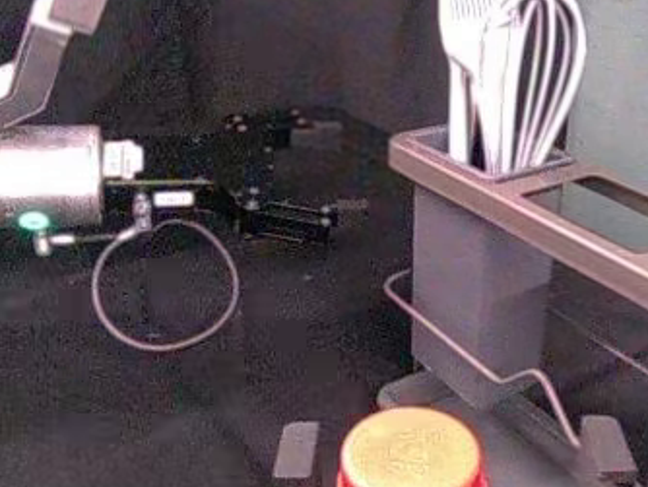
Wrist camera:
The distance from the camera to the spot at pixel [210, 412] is 0.445m.
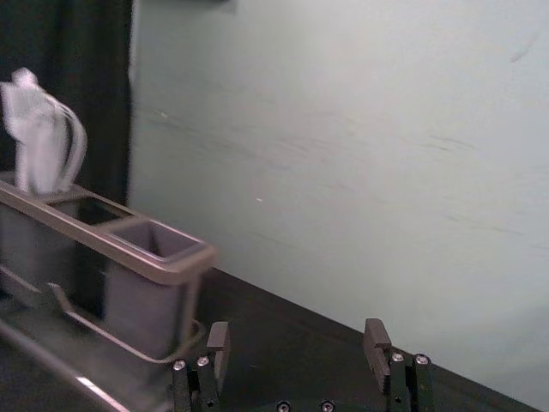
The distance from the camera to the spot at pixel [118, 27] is 0.844m.
